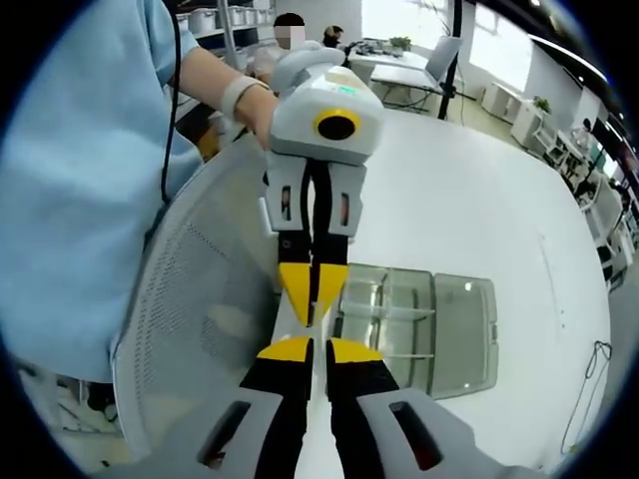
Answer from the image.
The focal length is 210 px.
Query: I'd like to know which is nearer the camera: point column 467, row 295 or point column 222, row 125.
Result: point column 467, row 295
Query: Going by depth from the camera, is point column 381, row 374 the nearer one relative to point column 275, row 201?
Result: yes
Query: Give me the range from the camera to point column 217, row 194.
Result: about 24 centimetres
Query: How much distance separates the camera from point column 375, row 356?
Result: about 8 centimetres
Query: So how far away from us is point column 400, row 189 in this picture?
Result: about 38 centimetres
